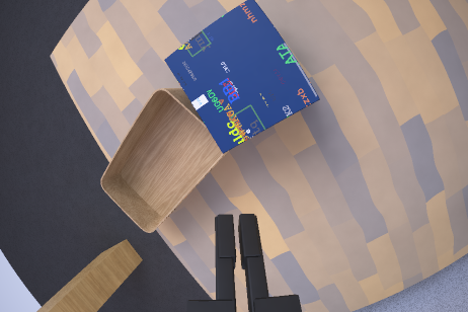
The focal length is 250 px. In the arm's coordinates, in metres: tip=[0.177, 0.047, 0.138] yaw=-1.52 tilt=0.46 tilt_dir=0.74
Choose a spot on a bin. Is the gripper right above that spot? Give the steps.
Bin: pixel (160, 159)
Going straight down, the gripper lands at: (272, 140)
Gap right in the picture ≈ -0.171 m
Gap up in the picture ≈ -0.036 m
Picture right, in the arm's axes = (cos(yaw), sin(yaw)) = (cos(-1.52), sin(-1.52)) = (0.051, -0.999)
Picture up, in the arm's axes = (-sin(yaw), cos(yaw)) = (0.999, 0.051)
Move = gap right × picture right + gap up × picture up = -0.171 × (0.051, -0.999) + (-0.036) × (0.999, 0.051) = (-0.045, 0.169) m
New position = tip + move = (0.177, 0.047) + (-0.045, 0.169) = (0.132, 0.216) m
Distance to move = √((-0.045)² + 0.169²) = 0.175 m
Lined up (within 0.02 m)? 0.175 ≥ 0.02, so no
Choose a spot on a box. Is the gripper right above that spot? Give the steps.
Box: pixel (241, 76)
Going straight down, the gripper lands at: (272, 140)
Gap right in the picture ≈ -0.026 m
Gap up in the picture ≈ 0.081 m
Picture right, in the arm's axes = (cos(yaw), sin(yaw)) = (cos(-1.52), sin(-1.52)) = (0.051, -0.999)
Picture up, in the arm's axes = (-sin(yaw), cos(yaw)) = (0.999, 0.051)
Move = gap right × picture right + gap up × picture up = -0.026 × (0.051, -0.999) + 0.081 × (0.999, 0.051) = (0.080, 0.030) m
New position = tip + move = (0.177, 0.047) + (0.080, 0.030) = (0.257, 0.077) m
Distance to move = √(0.080² + 0.030²) = 0.085 m
Lined up (within 0.02 m)? 0.085 ≥ 0.02, so no
